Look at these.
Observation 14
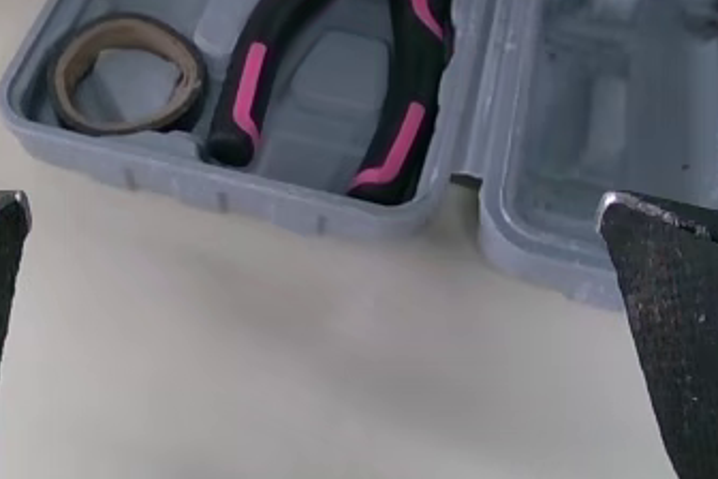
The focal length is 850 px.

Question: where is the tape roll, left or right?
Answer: left

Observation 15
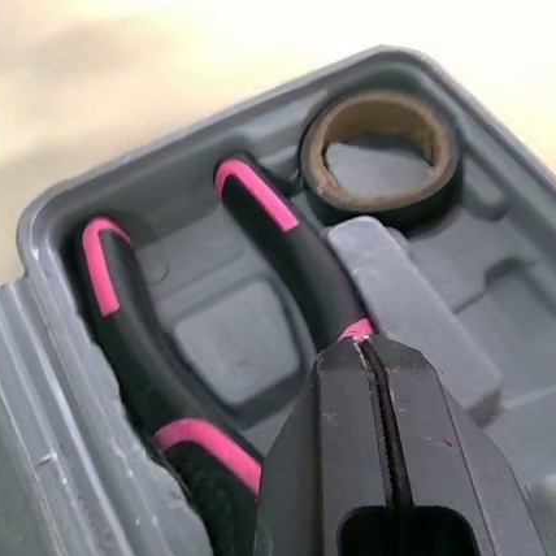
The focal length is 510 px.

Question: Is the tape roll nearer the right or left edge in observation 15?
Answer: right

